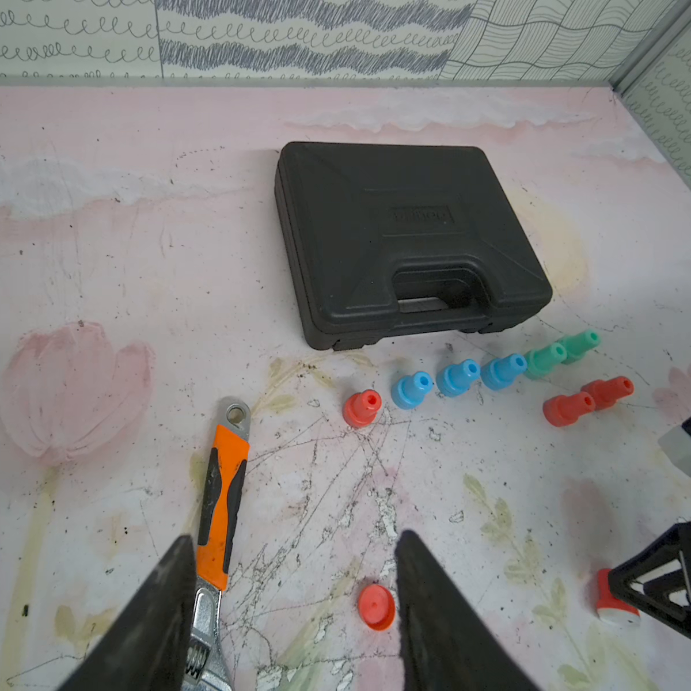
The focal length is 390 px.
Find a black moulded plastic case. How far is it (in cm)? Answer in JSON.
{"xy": [410, 253], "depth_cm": 33.9}
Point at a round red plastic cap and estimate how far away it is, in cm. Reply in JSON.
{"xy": [375, 600], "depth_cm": 28.1}
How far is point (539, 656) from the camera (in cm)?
29.0
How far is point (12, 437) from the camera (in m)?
0.28
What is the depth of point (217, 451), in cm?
29.0
